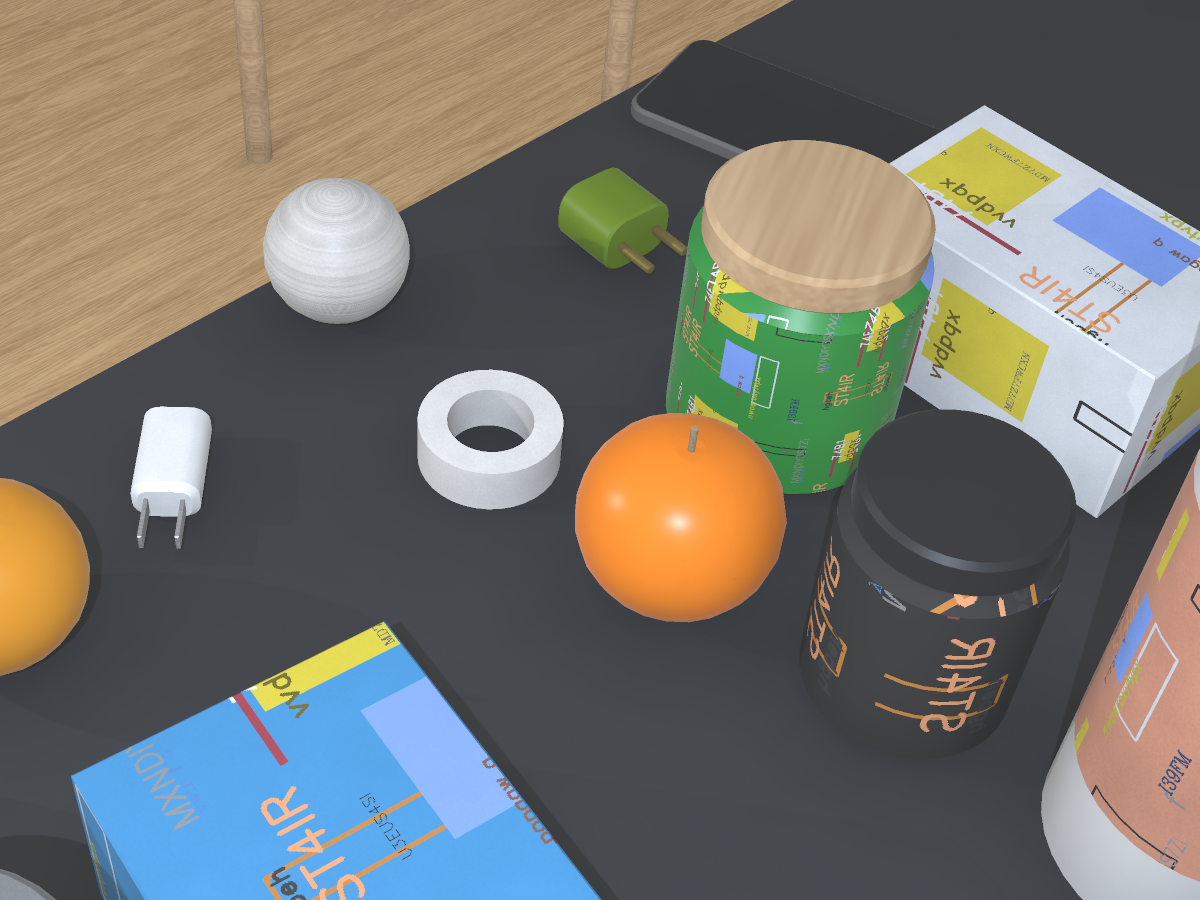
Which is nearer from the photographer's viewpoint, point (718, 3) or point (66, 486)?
point (66, 486)

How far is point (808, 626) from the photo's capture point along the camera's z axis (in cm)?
58.5

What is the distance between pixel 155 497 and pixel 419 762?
7.10 inches

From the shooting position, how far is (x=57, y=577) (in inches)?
21.68

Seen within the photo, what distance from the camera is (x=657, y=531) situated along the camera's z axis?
568 millimetres

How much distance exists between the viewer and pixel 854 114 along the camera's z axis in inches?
32.11

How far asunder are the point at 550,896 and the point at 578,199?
34.7 centimetres

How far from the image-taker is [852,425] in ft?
2.07

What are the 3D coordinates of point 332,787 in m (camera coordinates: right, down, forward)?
(-0.073, 0.092, 0.481)

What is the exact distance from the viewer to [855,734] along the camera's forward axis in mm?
575

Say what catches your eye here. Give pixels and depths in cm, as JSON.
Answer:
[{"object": "box", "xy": [1057, 304], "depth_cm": 63.2}]

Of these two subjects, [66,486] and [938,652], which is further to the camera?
[66,486]

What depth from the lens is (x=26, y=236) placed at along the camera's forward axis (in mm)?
1798

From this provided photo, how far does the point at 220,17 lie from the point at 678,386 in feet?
5.23

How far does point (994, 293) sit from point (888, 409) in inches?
2.27

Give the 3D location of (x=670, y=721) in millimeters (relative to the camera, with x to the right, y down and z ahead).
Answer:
(23, 90, 584)

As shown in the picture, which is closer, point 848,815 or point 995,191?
point 848,815

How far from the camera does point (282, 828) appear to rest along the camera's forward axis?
471 millimetres
